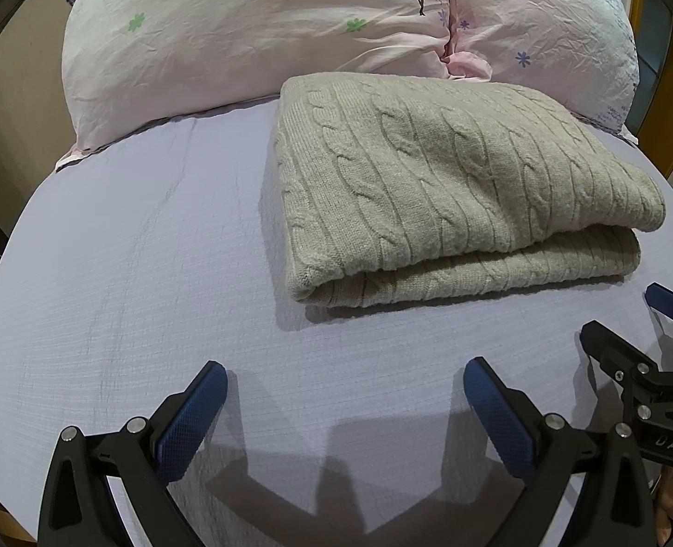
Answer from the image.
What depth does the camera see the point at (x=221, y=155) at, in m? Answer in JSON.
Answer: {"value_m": 0.213}
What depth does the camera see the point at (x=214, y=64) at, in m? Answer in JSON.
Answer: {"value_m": 0.224}
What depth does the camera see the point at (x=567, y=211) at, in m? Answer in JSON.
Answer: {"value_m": 0.112}
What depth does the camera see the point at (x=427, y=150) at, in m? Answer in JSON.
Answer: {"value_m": 0.116}
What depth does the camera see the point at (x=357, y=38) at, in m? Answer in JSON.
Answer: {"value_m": 0.235}
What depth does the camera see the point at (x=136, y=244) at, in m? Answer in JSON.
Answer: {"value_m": 0.162}
